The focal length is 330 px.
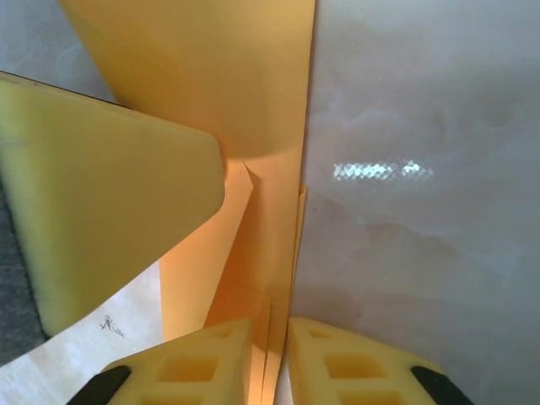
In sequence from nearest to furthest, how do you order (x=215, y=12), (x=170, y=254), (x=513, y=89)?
1. (x=513, y=89)
2. (x=215, y=12)
3. (x=170, y=254)

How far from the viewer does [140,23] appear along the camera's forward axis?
3.71 inches

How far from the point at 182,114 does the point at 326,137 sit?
0.141ft

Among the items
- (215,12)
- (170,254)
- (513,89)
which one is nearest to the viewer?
(513,89)

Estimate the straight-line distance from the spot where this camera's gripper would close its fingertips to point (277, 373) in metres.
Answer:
0.012

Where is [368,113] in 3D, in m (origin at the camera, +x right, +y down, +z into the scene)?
(0.022, -0.020, 0.073)

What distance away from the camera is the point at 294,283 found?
3.46 inches

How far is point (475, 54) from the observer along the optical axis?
0.202 feet

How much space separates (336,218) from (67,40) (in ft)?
0.387

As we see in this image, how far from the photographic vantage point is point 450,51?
0.208 ft

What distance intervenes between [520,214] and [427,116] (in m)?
0.025

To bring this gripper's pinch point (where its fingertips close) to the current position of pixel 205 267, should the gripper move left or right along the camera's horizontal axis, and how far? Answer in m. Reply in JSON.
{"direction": "left", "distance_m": 0.021}

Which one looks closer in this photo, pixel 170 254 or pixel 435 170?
pixel 435 170

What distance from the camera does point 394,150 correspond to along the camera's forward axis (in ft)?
0.233

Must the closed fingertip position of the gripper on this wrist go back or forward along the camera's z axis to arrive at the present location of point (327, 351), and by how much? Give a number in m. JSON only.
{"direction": "back", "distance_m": 0.024}

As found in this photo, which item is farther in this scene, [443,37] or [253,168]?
[253,168]

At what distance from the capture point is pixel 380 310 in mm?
78

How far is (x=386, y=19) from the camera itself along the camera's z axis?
68mm

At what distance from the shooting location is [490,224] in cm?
6.4

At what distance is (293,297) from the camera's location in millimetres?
89

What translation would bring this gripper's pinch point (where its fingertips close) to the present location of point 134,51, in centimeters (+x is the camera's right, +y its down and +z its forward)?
(-4.1, -8.1, 0.4)

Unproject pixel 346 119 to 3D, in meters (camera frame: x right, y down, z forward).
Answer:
(0.017, -0.020, 0.075)

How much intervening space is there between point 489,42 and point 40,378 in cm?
23.4

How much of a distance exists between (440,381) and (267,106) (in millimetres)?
67

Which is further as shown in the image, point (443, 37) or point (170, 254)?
point (170, 254)

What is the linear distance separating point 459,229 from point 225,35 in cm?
7.1

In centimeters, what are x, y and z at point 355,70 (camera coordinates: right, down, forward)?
(1.9, -3.0, 7.3)
